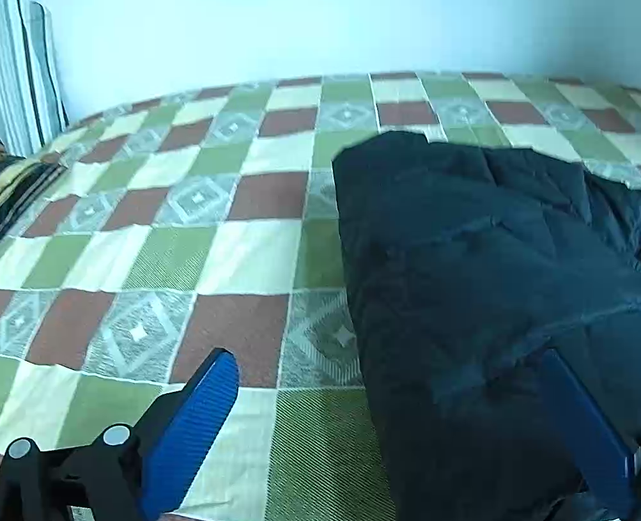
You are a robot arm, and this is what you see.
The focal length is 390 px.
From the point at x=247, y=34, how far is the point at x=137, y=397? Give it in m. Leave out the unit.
0.783
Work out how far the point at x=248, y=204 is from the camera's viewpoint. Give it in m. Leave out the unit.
0.477
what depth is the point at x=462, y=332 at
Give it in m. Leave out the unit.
0.195
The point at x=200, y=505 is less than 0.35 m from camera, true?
yep
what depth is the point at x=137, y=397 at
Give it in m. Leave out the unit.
0.292
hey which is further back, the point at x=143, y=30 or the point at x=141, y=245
point at x=143, y=30
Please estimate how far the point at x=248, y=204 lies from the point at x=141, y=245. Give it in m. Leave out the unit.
0.143
